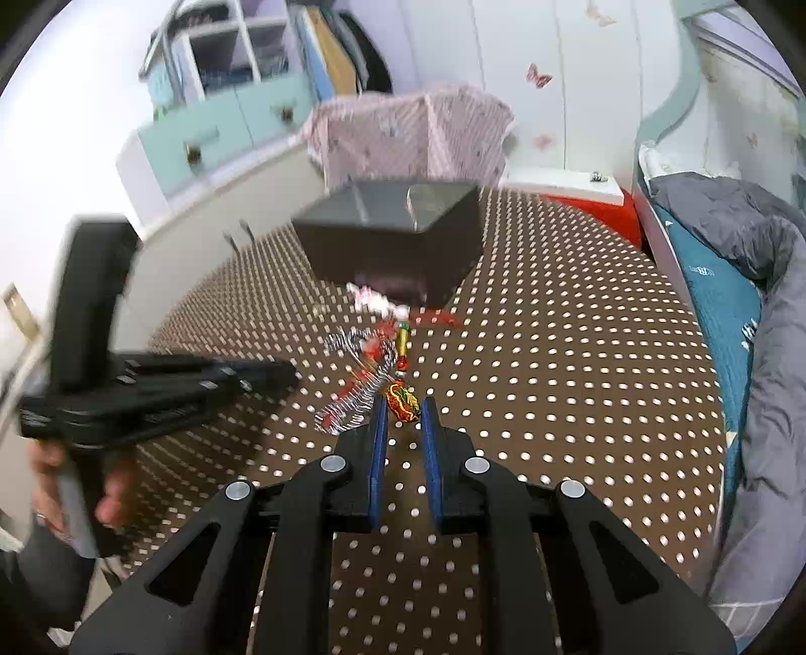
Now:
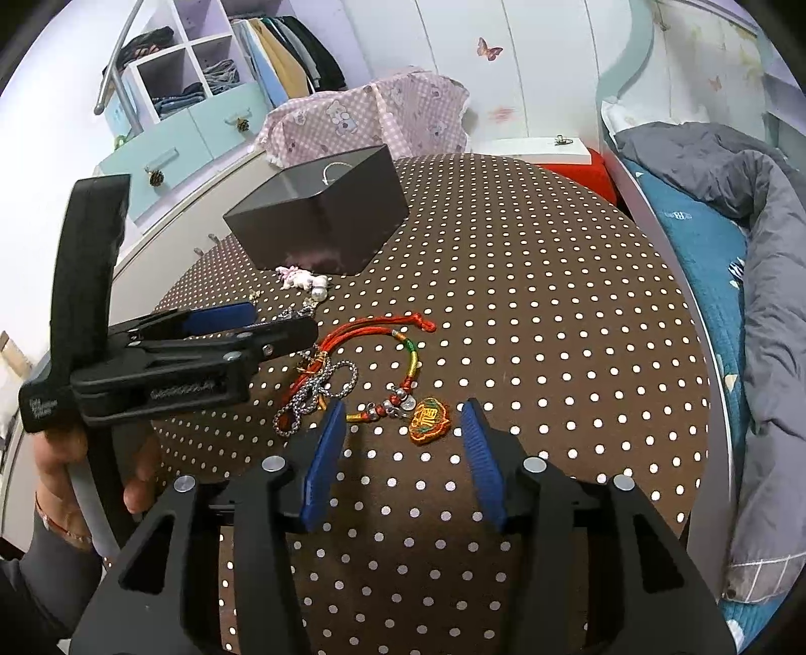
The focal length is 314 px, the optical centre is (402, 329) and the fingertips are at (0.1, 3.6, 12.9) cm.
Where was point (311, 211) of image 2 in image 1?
[408, 244]
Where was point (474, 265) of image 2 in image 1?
[537, 311]
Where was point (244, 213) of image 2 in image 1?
[322, 222]
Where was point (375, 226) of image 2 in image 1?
[455, 263]
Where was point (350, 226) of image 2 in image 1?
[436, 261]
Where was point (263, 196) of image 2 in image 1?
[332, 209]
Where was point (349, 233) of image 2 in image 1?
[434, 267]
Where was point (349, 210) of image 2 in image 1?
[439, 247]
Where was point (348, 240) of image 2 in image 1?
[432, 273]
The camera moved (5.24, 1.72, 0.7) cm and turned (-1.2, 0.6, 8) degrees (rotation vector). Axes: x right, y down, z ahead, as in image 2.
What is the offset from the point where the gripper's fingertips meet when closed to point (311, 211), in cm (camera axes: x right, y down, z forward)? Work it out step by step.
Same point in image 1: (408, 244)
Lens distortion: too large to triangulate
Estimated depth ≈ 18.5 cm
Right of the camera ≈ -5.8 cm
Down from the camera ≈ -7.6 cm
From the fingertips = (right, down, depth) - fingertips = (-5.8, -7.6, 18.5) - (0.1, 3.6, 12.9) = (-5.9, -11.2, 5.6) cm
Between the fingers? no
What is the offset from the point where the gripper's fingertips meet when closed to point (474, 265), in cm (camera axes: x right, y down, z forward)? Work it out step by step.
Same point in image 1: (537, 311)
Lens distortion: too large to triangulate
Estimated depth ≈ 18.9 cm
Right of the camera ≈ 4.5 cm
Down from the camera ≈ -4.0 cm
From the fingertips = (right, down, depth) - fingertips = (4.5, -4.0, 18.9) - (0.1, 3.6, 12.9) = (4.4, -7.6, 6.0) cm
Between the fingers? no
